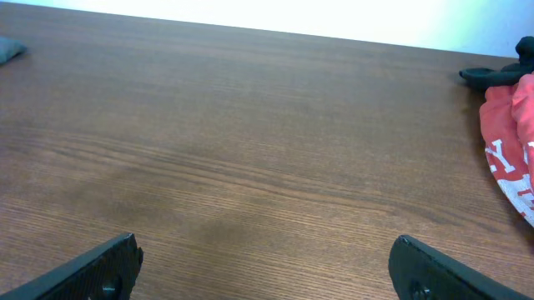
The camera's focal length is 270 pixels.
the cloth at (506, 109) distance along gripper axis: 257mm
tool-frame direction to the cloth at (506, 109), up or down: down
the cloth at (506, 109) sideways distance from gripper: 302mm to the right
